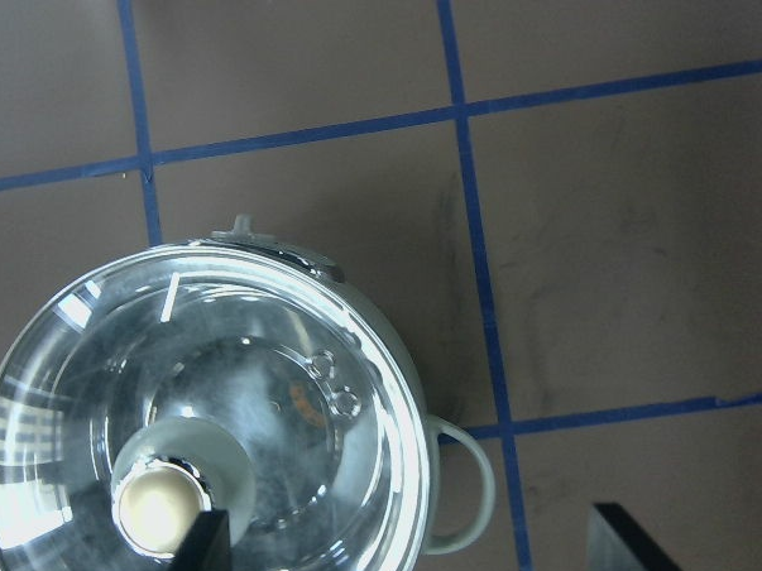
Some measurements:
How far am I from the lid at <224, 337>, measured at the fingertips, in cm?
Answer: About 24.8cm.
